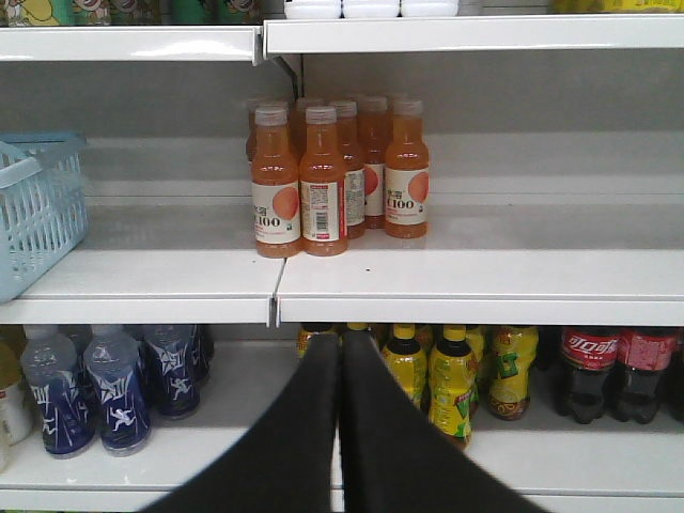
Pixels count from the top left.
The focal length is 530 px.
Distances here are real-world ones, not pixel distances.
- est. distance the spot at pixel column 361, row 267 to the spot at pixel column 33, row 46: 0.430m
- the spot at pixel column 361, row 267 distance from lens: 0.690m
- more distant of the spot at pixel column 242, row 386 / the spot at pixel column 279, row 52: the spot at pixel column 242, row 386
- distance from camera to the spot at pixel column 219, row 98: 0.882m
